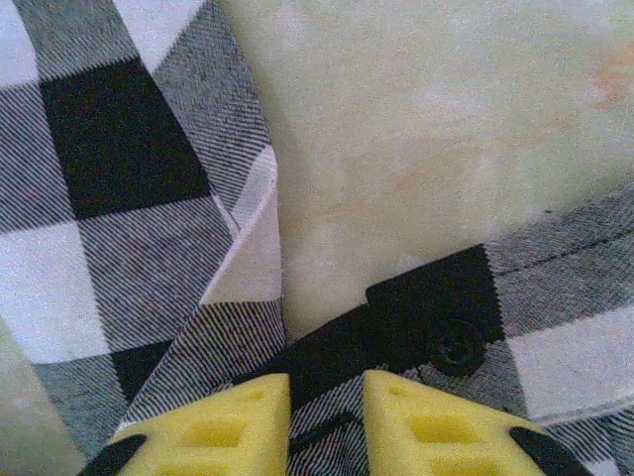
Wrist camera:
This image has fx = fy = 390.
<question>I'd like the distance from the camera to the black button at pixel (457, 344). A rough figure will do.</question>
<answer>About 9 cm</answer>
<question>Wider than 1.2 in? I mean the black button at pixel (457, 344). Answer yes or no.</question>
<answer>No</answer>
